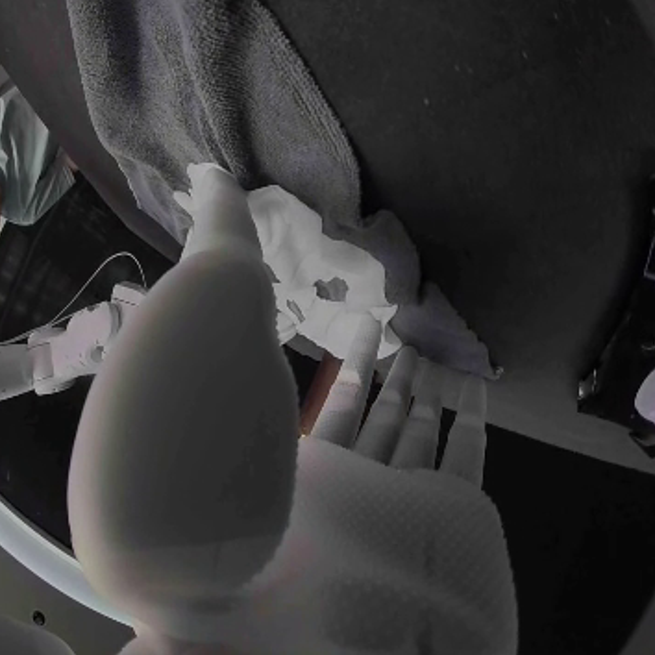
**What's the additional depth of the surface at (256, 134) compared with the mat at (197, 63) (inches)? Use a full sentence.**
Seen from the camera, the surface at (256, 134) lies further off than the mat at (197, 63) by about 1 inch.

**Distance from the surface at (108, 98) to the surface at (230, 86) (inches)? Reply in plain English.**
Straight-line distance, the surface at (230, 86) to the surface at (108, 98): 3 inches.

**Depth-wise, which is further back, the surface at (424, 298) or the surface at (230, 86)? Use a full sentence.**
Comparing the surface at (424, 298) with the surface at (230, 86), the object at greater depth is the surface at (424, 298).

**Where along the depth axis is the surface at (300, 134), counting from the camera (inches)? Use a full sentence.**
Along the camera's viewing axis, the surface at (300, 134) is 3 inches out.

